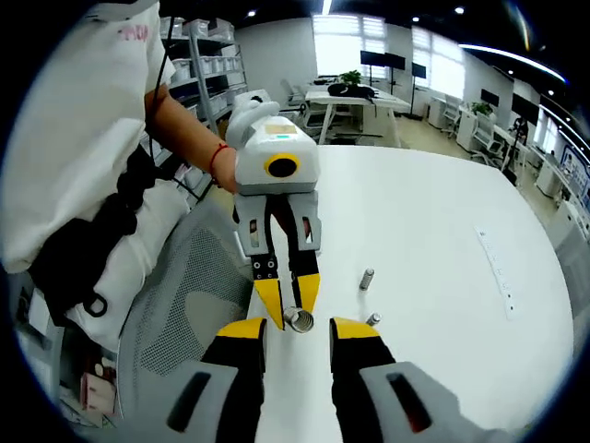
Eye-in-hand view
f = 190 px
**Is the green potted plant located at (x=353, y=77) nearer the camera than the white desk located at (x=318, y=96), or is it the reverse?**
white desk

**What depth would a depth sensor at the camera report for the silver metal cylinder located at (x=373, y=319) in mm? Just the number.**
245

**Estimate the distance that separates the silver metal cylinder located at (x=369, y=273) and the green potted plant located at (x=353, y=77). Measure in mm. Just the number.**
3046

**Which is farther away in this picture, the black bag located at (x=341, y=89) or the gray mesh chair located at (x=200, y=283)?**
black bag

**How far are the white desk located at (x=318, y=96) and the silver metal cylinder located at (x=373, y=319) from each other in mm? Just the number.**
2216

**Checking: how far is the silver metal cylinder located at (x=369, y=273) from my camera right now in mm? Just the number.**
295

